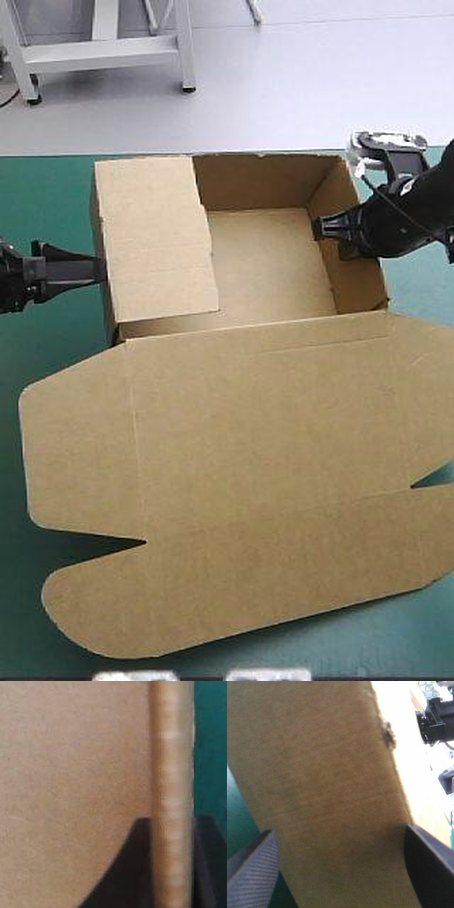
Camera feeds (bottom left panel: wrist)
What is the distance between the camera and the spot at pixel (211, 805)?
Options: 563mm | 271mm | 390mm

271mm

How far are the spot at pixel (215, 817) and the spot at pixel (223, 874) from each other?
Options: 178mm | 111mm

178mm

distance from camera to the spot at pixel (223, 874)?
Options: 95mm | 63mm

95mm

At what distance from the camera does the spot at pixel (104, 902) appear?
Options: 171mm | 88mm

88mm

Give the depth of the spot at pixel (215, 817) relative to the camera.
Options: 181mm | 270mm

270mm

